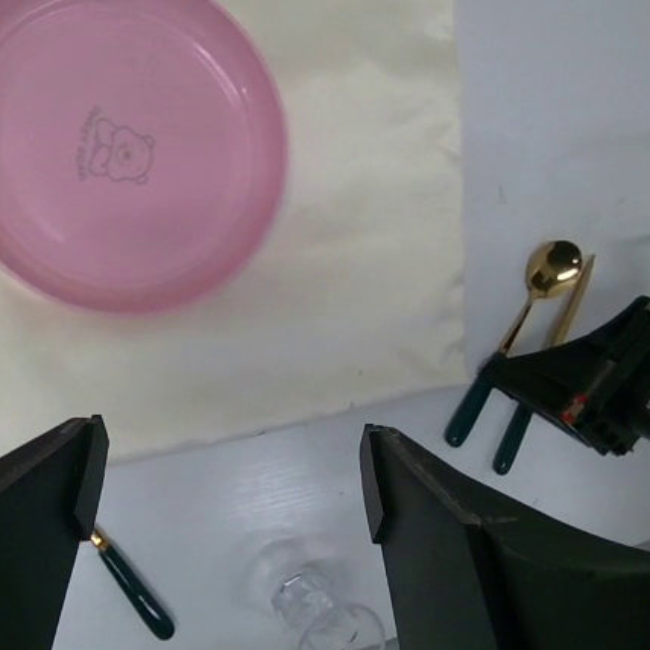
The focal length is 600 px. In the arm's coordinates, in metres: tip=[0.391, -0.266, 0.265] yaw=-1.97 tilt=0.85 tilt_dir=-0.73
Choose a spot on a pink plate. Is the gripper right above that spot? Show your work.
Pink plate: pixel (114, 149)
Where the gripper would land: (115, 361)
Gap right in the image ≈ 0.000 m
Gap up in the image ≈ 0.128 m
Image right, in the arm's axes = (cos(yaw), sin(yaw)) = (cos(-1.97), sin(-1.97)) = (-0.389, -0.921)
Image up, in the arm's axes = (-sin(yaw), cos(yaw)) = (0.921, -0.389)
Move = gap right × image right + gap up × image up = 0.000 × (-0.389, -0.921) + 0.128 × (0.921, -0.389) = (0.118, -0.050) m
Target = tip + move = (0.391, -0.266) + (0.118, -0.050) = (0.509, -0.316) m
Length of the move = √(0.118² + (-0.050)²) = 0.128 m
Lined up (within 0.02 m)? 0.128 ≥ 0.02, so no
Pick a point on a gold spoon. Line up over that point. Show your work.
Gold spoon: pixel (545, 281)
Where the gripper would land: (115, 361)
Gap right in the image ≈ 0.337 m
Gap up in the image ≈ 0.056 m
Image right, in the arm's axes = (cos(yaw), sin(yaw)) = (cos(-1.97), sin(-1.97)) = (-0.389, -0.921)
Image up, in the arm's axes = (-sin(yaw), cos(yaw)) = (0.921, -0.389)
Move = gap right × image right + gap up × image up = 0.337 × (-0.389, -0.921) + 0.056 × (0.921, -0.389) = (-0.080, -0.332) m
Target = tip + move = (0.391, -0.266) + (-0.080, -0.332) = (0.311, -0.598) m
Length of the move = √((-0.080)² + (-0.332)²) = 0.342 m
Lined up before moving (within 0.02 m)? 0.342 ≥ 0.02, so no
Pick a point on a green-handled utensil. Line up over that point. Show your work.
Green-handled utensil: pixel (129, 574)
Where the gripper would land: (115, 361)
Gap right in the image ≈ 0.008 m
Gap up in the image ≈ -0.144 m
Image right, in the arm's axes = (cos(yaw), sin(yaw)) = (cos(-1.97), sin(-1.97)) = (-0.389, -0.921)
Image up, in the arm's axes = (-sin(yaw), cos(yaw)) = (0.921, -0.389)
Move = gap right × image right + gap up × image up = 0.008 × (-0.389, -0.921) + (-0.144) × (0.921, -0.389) = (-0.136, 0.049) m
Target = tip + move = (0.391, -0.266) + (-0.136, 0.049) = (0.255, -0.217) m
Length of the move = √((-0.136)² + 0.049²) = 0.145 m
Lined up before moving (within 0.02 m)? 0.145 ≥ 0.02, so no
